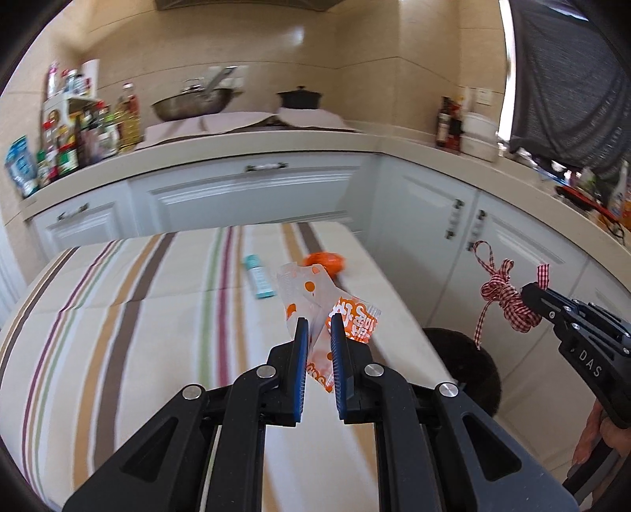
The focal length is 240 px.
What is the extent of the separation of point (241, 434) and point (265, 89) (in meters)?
1.29

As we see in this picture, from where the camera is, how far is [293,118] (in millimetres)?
692

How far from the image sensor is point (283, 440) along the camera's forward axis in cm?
15.8

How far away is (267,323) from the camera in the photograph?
0.883 ft

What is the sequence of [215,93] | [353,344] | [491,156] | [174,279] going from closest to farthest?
[353,344]
[174,279]
[215,93]
[491,156]

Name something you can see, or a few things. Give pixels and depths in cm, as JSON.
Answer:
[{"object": "ribbon", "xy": [503, 292], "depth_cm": 16.4}, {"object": "striped tablecloth", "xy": [118, 315], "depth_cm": 24.3}, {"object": "orange-and-white snack wrapper", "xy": [351, 315], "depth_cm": 13.1}, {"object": "bin", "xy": [462, 366], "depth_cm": 46.9}]

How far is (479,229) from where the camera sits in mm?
528

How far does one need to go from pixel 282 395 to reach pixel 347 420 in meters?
0.02

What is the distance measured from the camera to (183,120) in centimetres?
59.2

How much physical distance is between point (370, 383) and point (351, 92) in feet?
4.14

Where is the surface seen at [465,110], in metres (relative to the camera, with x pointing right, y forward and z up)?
(0.673, 0.791, 0.710)

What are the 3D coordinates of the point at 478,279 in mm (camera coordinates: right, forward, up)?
(439, 562, -41)

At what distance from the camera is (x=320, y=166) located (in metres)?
0.71

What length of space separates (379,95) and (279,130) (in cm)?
54.2

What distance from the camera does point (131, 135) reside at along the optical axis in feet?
1.95

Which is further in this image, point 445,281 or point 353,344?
point 445,281

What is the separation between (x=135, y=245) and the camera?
0.40 metres

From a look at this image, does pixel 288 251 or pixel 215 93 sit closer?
pixel 288 251
